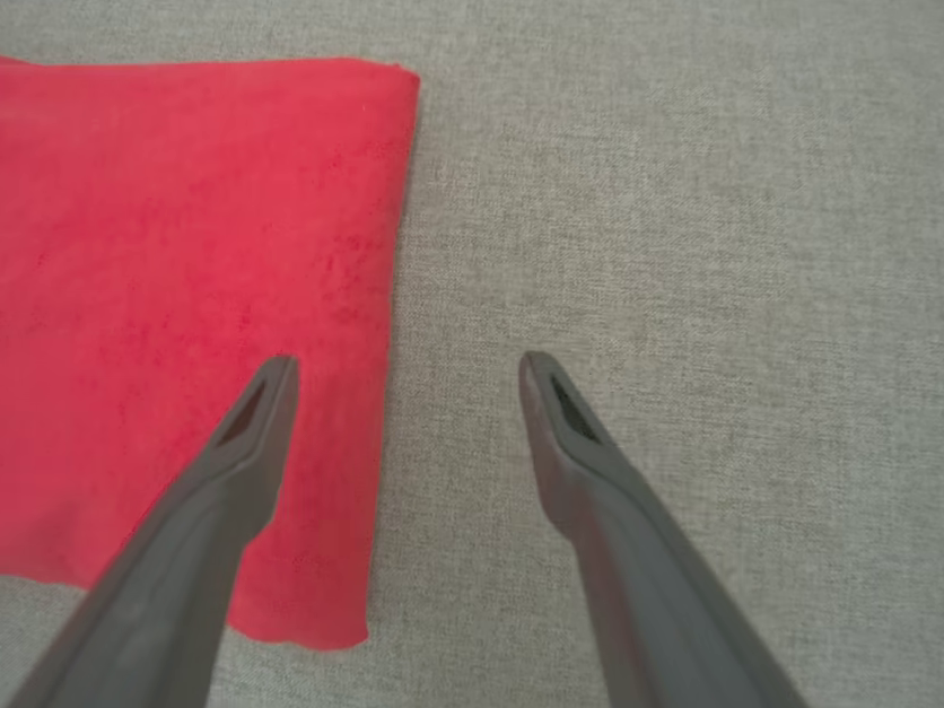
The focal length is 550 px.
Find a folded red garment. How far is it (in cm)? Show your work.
Location: (67, 313)
Edges: (23, 576), (72, 66)
Apparent span = sqrt((72 - 23)**2 + (576 - 66)**2) = 512 px
True span ~ 15.8 cm
Distance = focal length * true span / apparent span = 550 * 15.8 / 512 = 17.0 cm
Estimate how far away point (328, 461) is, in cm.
15.1
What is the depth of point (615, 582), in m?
0.069
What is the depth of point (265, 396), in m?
0.097
